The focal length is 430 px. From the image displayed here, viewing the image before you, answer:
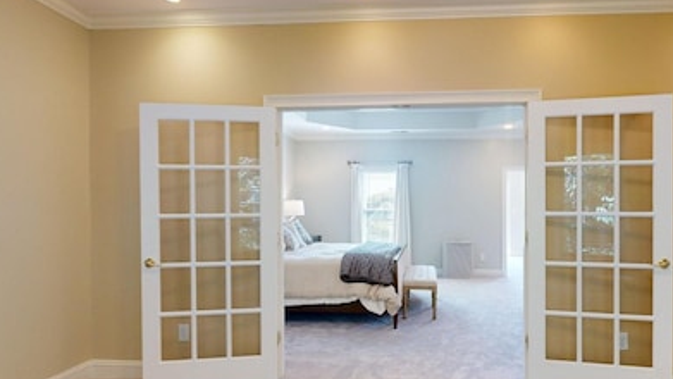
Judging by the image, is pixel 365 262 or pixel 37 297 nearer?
pixel 37 297

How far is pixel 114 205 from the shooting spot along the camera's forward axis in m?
3.53

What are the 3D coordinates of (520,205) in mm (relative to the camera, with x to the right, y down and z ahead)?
(4122, 366, 9057)

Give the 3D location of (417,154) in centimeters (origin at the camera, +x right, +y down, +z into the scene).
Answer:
(155, -65, 792)

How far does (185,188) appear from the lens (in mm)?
3296

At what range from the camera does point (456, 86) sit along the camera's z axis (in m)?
3.02

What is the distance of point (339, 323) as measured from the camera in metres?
4.78

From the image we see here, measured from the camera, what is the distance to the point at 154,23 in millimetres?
3478

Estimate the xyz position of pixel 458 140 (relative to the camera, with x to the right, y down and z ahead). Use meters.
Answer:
(2.29, -0.90, 7.74)

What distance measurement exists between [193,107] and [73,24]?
1.11 metres

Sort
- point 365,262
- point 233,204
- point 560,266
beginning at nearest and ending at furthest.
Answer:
1. point 560,266
2. point 233,204
3. point 365,262

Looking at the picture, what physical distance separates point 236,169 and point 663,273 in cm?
299

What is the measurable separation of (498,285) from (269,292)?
15.3 ft

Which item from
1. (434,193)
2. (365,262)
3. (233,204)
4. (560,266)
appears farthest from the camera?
(434,193)

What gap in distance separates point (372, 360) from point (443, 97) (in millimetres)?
2218

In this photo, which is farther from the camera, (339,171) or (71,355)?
(339,171)

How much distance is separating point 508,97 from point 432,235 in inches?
201

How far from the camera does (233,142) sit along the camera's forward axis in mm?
3274

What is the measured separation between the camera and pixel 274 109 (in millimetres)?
3259

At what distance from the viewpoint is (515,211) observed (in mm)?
9165

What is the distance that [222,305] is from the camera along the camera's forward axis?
128 inches

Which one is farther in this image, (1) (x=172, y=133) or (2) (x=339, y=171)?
(2) (x=339, y=171)

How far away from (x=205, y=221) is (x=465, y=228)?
18.1 ft
